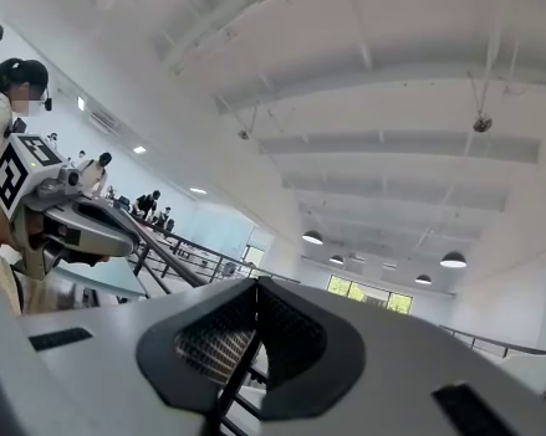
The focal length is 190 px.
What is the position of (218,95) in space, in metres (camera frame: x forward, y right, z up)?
(3.127, -1.084, 2.432)

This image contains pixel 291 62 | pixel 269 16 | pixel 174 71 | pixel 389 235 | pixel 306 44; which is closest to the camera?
pixel 269 16

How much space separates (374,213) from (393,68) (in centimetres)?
412.6

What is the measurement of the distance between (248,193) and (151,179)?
5.07 meters

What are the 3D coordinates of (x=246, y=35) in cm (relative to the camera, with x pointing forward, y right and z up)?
(178.8, -32.3, 243.9)

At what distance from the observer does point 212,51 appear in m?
1.93

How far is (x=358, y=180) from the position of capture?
4405mm

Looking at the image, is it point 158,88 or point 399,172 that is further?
point 399,172

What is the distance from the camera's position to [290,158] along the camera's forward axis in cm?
457.4

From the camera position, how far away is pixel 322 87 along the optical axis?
2.18m

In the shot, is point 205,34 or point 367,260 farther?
point 367,260

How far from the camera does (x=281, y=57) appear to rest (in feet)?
6.67

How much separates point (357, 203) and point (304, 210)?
7.267 feet

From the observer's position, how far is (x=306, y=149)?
3873 mm

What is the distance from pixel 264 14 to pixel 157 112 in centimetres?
241.2

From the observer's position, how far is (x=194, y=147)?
3.42 metres

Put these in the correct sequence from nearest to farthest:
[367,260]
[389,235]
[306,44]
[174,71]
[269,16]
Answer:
[269,16] → [306,44] → [174,71] → [389,235] → [367,260]

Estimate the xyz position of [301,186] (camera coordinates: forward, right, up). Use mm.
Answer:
(5442, 850, 904)

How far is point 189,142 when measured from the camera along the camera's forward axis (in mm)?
3300

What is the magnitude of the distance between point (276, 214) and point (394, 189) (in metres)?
3.46

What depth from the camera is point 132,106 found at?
2.31 meters

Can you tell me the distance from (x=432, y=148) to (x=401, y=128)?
653 mm

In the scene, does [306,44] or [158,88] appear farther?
[158,88]
